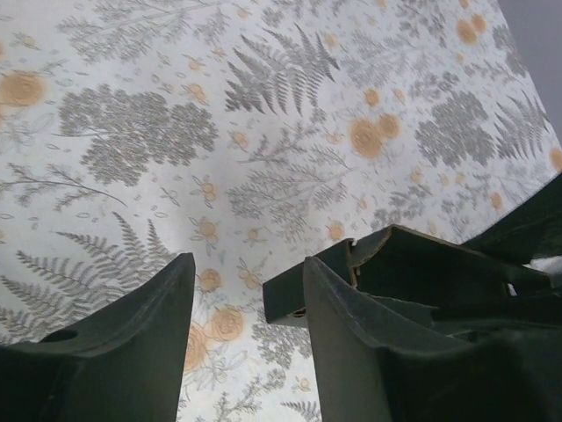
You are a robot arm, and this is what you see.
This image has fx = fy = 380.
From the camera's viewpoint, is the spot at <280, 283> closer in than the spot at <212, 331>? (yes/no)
Yes.
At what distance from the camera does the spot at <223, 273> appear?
32.3 cm.
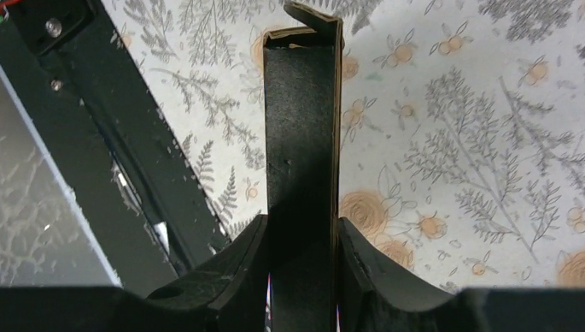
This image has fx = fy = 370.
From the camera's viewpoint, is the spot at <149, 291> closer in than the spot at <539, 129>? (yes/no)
No.
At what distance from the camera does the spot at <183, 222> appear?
32.9 cm.
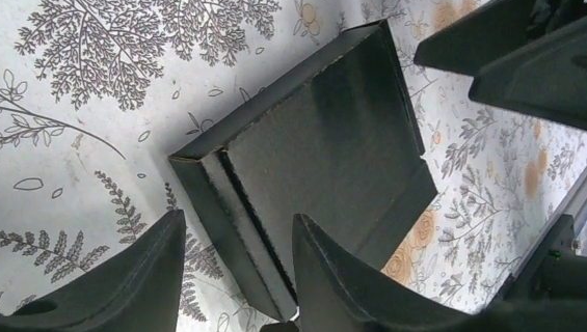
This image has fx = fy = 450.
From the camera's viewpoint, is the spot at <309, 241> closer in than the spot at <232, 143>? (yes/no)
Yes.
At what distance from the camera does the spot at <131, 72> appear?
15.7 cm.
